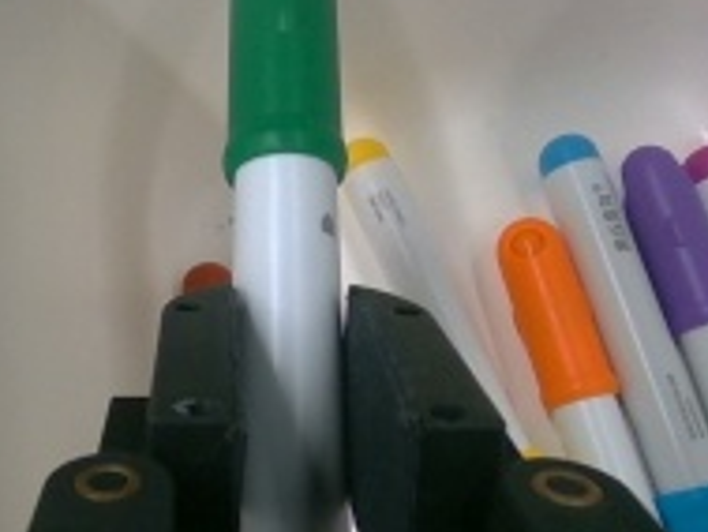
**Question:** Find the distance between the green-capped marker at pixel [279, 219] and the camera.
**Answer:** 10.1 centimeters

**Question:** Guess how far the spot at pixel [432, 118] is from the lens.
**Answer:** 22.4 centimeters

**Question:** What's the z-distance of the spot at pixel [140, 28] from the camera?
**Answer:** 17.5 centimeters

**Question:** Which is nearer to the camera, would you say: the spot at pixel [683, 170] or the spot at pixel [54, 192]?
**Answer:** the spot at pixel [54, 192]

**Question:** How far into the scene is the spot at pixel [533, 316], counting from the camera?
**Answer:** 20.1 centimeters

